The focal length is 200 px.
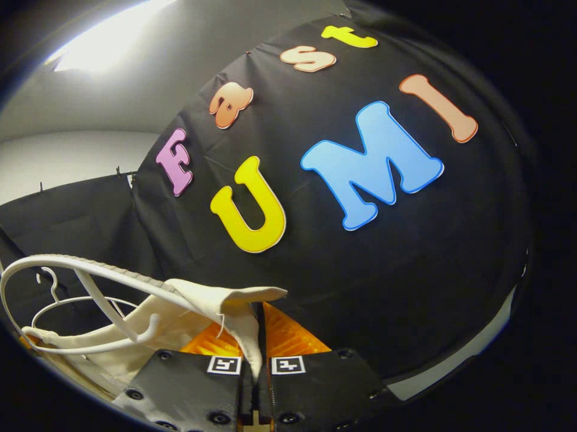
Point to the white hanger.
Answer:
[73,267]

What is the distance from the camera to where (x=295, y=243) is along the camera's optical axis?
1.770 ft

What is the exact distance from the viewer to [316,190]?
0.522m

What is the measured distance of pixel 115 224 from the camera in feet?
2.337

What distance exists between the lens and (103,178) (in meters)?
0.757

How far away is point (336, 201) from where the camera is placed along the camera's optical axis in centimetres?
50.1

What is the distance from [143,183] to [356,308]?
1.236m

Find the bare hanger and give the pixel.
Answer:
(76,303)

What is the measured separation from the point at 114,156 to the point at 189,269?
1546mm

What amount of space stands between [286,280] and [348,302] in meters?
0.201

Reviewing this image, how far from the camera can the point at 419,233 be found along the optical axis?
41.6cm

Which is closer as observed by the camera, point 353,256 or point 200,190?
point 353,256

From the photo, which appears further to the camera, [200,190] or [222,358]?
[200,190]

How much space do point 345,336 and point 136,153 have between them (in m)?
2.207

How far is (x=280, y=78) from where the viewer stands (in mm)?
506

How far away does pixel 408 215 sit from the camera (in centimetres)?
43.0

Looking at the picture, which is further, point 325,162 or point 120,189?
point 120,189

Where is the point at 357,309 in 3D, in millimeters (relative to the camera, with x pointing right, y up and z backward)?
(211, -300, -469)

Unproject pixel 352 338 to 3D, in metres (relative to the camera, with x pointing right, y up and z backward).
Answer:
(0.225, -0.427, -0.467)
